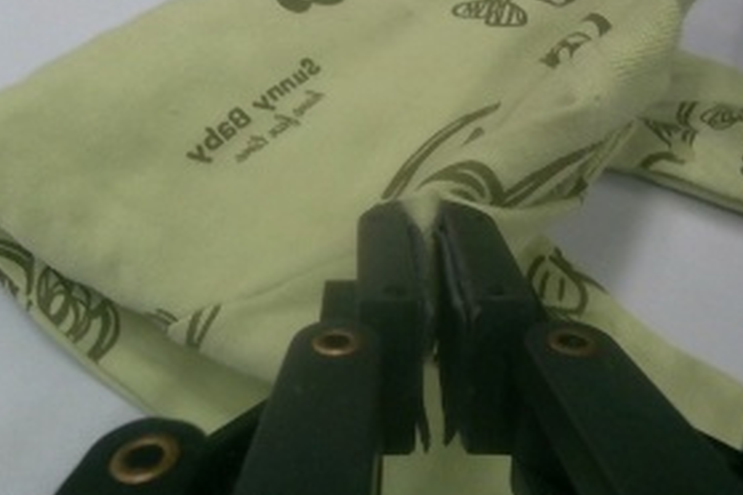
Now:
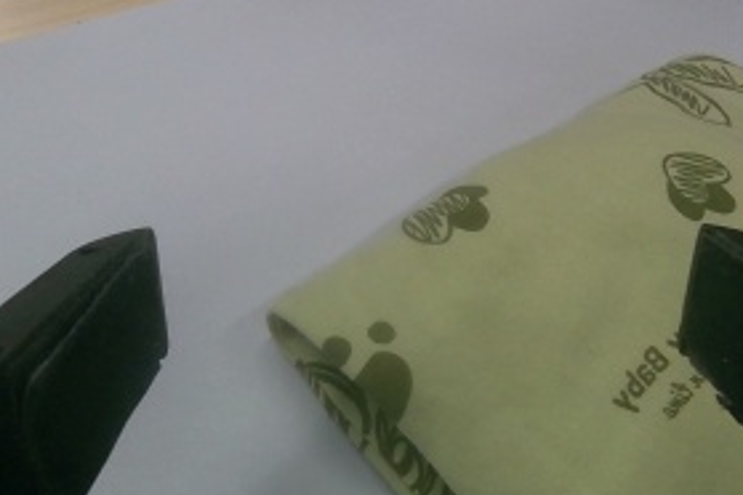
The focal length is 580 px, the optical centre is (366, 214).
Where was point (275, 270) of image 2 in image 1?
out of view
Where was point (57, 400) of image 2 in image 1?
on the gripper
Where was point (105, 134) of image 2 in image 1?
out of view
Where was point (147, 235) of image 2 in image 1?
on the gripper
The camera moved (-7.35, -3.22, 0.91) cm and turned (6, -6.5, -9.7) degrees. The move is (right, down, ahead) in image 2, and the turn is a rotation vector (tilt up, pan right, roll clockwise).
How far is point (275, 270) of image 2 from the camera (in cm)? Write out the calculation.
In image 1: out of view, so can't triangulate
Depth by eye ≈ 19.0 cm
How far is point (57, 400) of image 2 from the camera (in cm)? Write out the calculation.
In image 1: it moves with the camera, so can't triangulate
Depth by eye ≈ 6.5 cm
